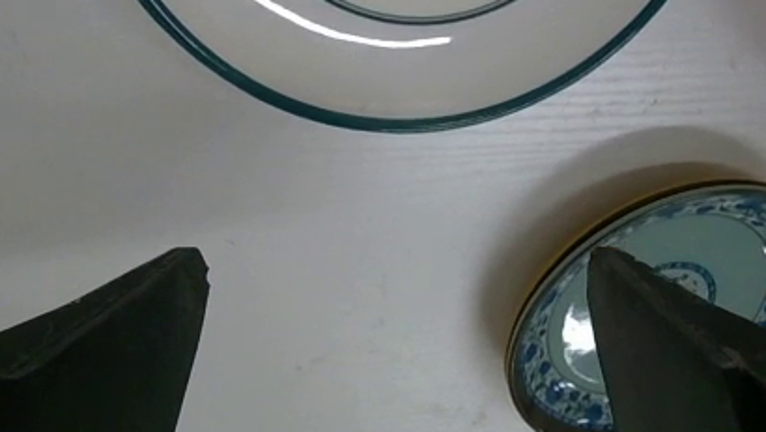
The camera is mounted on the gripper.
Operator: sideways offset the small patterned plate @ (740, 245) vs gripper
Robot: 5.6 inches to the right
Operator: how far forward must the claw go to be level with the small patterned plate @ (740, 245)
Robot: 3.6 inches
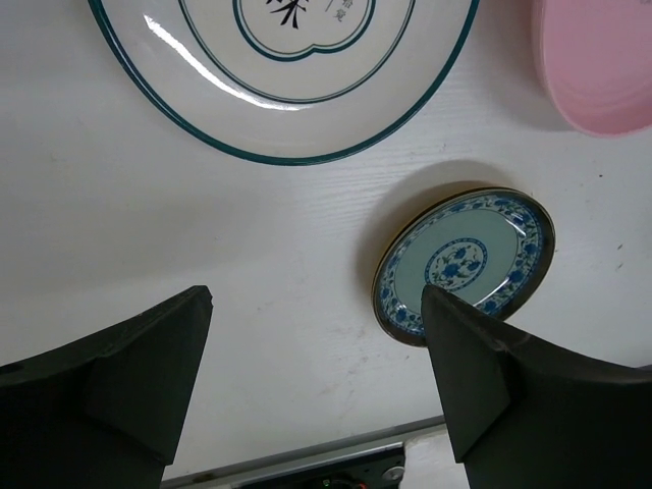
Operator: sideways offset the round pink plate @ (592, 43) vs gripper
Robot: 6.7 inches to the right
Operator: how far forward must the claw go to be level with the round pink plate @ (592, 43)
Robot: 6.8 inches
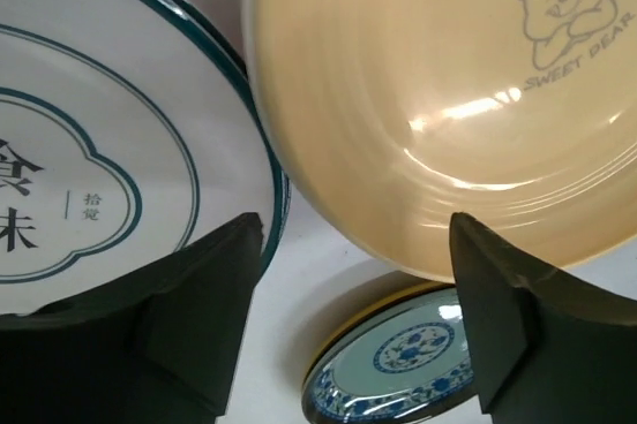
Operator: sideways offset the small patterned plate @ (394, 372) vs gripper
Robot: 0.8 inches to the right
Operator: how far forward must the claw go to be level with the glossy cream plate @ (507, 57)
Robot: 1.7 inches
